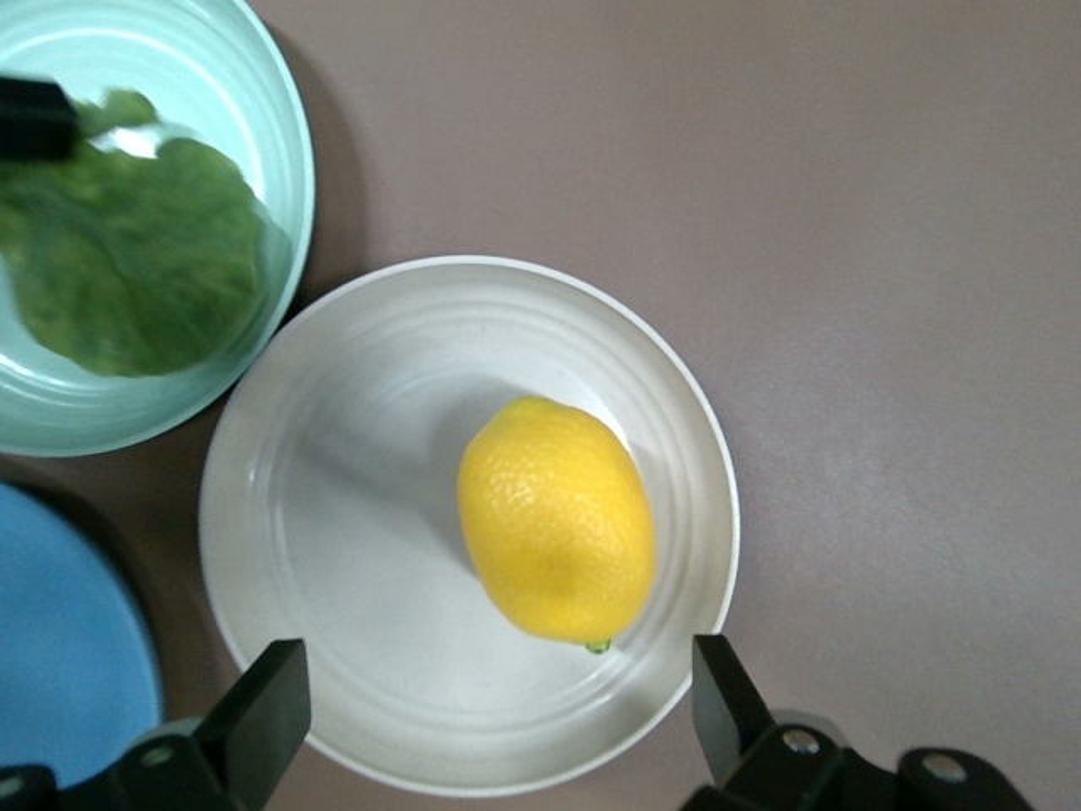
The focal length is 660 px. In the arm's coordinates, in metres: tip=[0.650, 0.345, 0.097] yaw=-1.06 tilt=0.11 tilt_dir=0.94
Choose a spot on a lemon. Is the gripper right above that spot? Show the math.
Lemon: at (556, 522)
Going straight down, the gripper lands at: (514, 598)
Offset right in the picture ~ 0.013 m
Offset up in the picture ~ 0.025 m
Picture right, in the arm's axes = (cos(yaw), sin(yaw)) = (cos(-1.06), sin(-1.06)) = (0.489, -0.872)
Picture up, in the arm's axes = (-sin(yaw), cos(yaw)) = (0.872, 0.489)
Move = offset right * picture right + offset up * picture up = 0.013 * (0.489, -0.872) + 0.025 * (0.872, 0.489) = (0.028, 0.001) m
Goal = tip + move = (0.650, 0.345) + (0.028, 0.001) = (0.678, 0.346) m
Length of the move = sqrt(0.028**2 + 0.001**2) = 0.028 m
Lined up (within 0.02 m)? 0.028 >= 0.02, so no
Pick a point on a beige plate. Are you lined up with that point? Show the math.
Beige plate: at (357, 509)
Going straight down, the gripper lands at: (514, 598)
Offset right in the picture ~ -0.067 m
Offset up in the picture ~ 0.019 m
Picture right, in the arm's axes = (cos(yaw), sin(yaw)) = (cos(-1.06), sin(-1.06)) = (0.489, -0.872)
Picture up, in the arm's axes = (-sin(yaw), cos(yaw)) = (0.872, 0.489)
Move = offset right * picture right + offset up * picture up = -0.067 * (0.489, -0.872) + 0.019 * (0.872, 0.489) = (-0.016, 0.068) m
Goal = tip + move = (0.650, 0.345) + (-0.016, 0.068) = (0.634, 0.413) m
Length of the move = sqrt((-0.016)**2 + 0.068**2) = 0.070 m
Lined up (within 0.02 m)? 0.070 >= 0.02, so no
